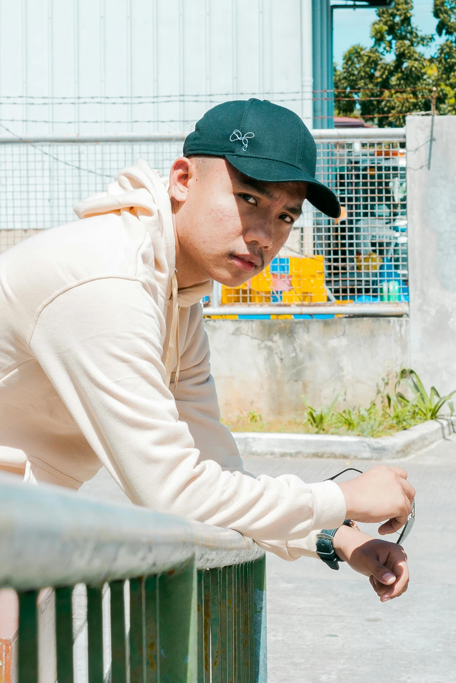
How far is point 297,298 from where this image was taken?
865cm

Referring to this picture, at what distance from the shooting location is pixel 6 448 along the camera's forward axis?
6.15 ft

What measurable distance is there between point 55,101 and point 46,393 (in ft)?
39.5

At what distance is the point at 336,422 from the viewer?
7.97 meters

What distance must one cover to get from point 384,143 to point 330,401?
8.35ft

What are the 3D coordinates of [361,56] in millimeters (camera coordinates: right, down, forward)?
(4068, -8701, 26865)

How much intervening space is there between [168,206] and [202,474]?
65cm

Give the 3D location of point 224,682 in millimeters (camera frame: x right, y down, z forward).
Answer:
(-6, 667, 1764)

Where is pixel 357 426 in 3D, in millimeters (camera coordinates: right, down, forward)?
(1142, 745, 7831)

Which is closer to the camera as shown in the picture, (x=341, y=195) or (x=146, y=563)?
(x=146, y=563)

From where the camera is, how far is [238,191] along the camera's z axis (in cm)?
199

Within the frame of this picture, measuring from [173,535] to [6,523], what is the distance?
525mm

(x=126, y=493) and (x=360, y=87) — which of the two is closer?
(x=126, y=493)

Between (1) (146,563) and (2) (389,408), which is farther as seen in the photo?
(2) (389,408)

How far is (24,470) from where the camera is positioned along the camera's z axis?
1.89 meters

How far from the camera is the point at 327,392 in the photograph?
8.41 meters

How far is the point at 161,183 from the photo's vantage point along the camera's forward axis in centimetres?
207

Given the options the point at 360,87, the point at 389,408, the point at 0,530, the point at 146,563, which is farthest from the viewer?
the point at 360,87

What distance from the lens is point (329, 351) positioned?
8415 millimetres

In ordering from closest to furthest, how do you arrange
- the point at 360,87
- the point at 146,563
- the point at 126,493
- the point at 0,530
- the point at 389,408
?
the point at 0,530, the point at 146,563, the point at 126,493, the point at 389,408, the point at 360,87

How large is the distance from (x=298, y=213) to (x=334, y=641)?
2522 mm

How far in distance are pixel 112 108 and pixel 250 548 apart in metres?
12.1

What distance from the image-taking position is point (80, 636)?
2.50 metres
